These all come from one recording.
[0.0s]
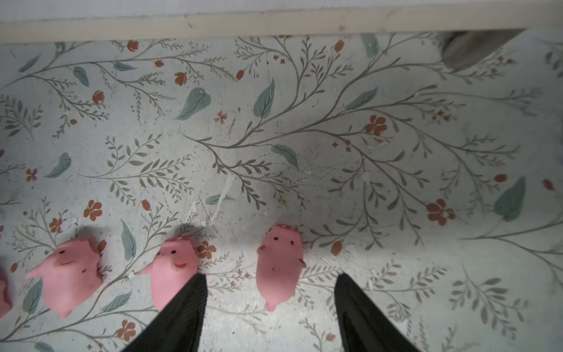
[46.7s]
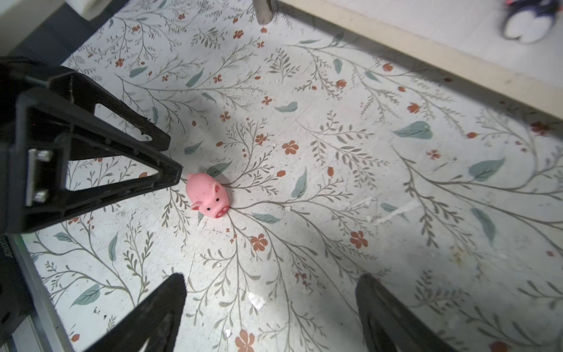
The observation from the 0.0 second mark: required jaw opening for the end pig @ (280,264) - 3.0 cm
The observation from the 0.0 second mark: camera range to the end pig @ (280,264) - 12.8 cm
